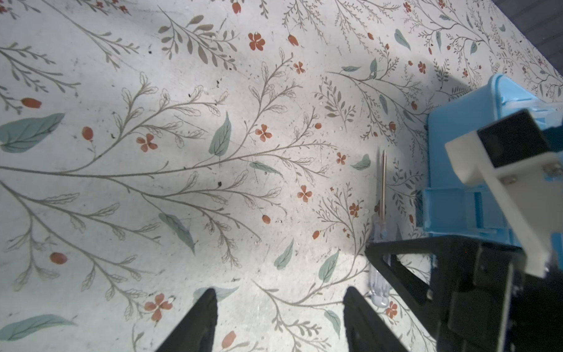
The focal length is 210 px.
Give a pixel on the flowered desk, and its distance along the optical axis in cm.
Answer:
[143,193], 14.1 cm

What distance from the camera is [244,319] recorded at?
0.155 meters

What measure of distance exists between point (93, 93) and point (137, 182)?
0.202 ft

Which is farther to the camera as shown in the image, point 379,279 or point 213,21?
point 379,279

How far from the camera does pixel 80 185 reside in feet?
0.421

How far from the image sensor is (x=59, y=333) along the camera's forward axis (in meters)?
0.115

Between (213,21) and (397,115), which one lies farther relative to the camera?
(397,115)

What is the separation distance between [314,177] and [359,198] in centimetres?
5.6

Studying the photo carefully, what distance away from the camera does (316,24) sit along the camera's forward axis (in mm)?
223

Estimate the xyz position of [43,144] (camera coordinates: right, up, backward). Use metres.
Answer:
(-0.143, 0.018, -0.124)

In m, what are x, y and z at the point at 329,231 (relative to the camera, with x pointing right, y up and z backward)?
(0.045, -0.048, -0.194)

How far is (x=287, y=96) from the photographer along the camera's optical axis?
0.646ft

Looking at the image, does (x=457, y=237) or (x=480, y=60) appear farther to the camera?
(x=480, y=60)

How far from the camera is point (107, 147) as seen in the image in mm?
137

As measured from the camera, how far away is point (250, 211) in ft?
0.551

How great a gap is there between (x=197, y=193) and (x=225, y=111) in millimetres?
66

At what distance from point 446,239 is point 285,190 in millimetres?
121

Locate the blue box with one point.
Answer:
(449, 174)

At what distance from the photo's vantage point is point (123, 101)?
0.472 ft
